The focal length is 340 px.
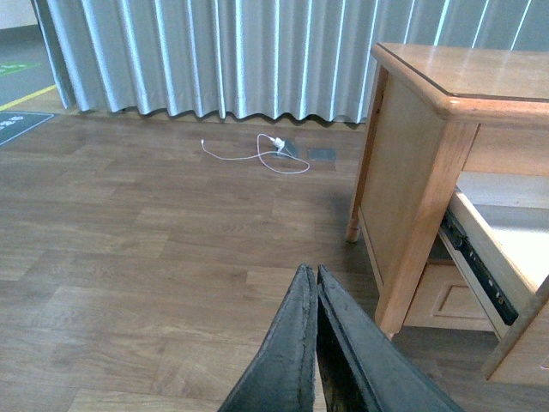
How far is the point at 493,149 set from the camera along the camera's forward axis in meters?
0.403

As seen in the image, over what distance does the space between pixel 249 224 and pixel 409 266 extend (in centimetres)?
59.8

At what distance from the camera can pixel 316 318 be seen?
0.079 meters

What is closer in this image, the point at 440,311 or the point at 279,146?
the point at 440,311

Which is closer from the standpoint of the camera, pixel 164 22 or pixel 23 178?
pixel 23 178

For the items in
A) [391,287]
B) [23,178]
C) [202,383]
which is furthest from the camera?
[23,178]

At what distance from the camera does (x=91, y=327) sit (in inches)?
28.10

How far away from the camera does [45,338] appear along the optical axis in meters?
0.686

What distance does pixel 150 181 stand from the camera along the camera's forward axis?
1227 millimetres

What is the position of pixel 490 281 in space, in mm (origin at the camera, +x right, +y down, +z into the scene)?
(231, 76, 363)

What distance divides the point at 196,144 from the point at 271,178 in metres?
0.442

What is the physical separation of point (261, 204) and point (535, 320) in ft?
2.930

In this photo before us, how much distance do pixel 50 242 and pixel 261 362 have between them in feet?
3.518

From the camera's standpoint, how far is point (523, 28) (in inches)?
58.06

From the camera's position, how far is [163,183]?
4.020ft

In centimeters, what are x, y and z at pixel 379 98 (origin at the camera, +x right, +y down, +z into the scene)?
(21.7, -23.3, 70.3)

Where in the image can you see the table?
(446, 86)

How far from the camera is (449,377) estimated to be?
0.635 m
